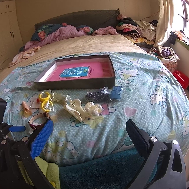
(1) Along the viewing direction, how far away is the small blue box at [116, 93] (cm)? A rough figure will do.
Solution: Its depth is about 25 centimetres.
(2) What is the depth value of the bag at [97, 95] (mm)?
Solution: 255 millimetres from the camera.
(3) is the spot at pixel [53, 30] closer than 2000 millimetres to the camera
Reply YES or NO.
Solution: YES
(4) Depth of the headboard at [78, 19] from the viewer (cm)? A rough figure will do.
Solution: I'd estimate 148 centimetres.
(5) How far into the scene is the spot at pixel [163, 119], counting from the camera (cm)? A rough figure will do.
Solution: 20 centimetres or so.
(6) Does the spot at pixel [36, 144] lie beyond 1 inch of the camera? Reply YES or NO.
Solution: YES
